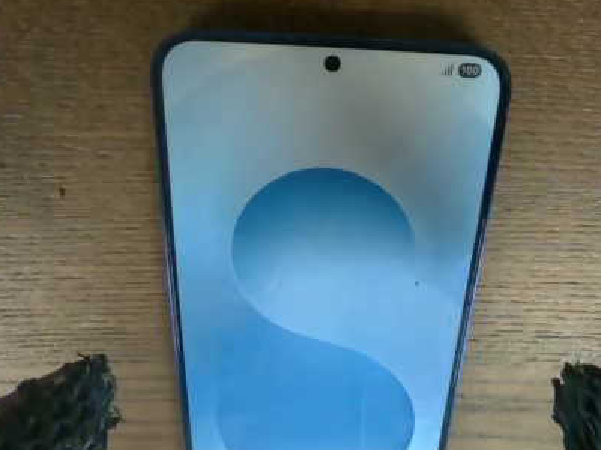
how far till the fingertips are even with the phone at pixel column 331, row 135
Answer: 0.033 metres
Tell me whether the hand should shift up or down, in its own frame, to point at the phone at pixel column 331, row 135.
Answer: up
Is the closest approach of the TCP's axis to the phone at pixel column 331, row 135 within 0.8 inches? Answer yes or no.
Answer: no
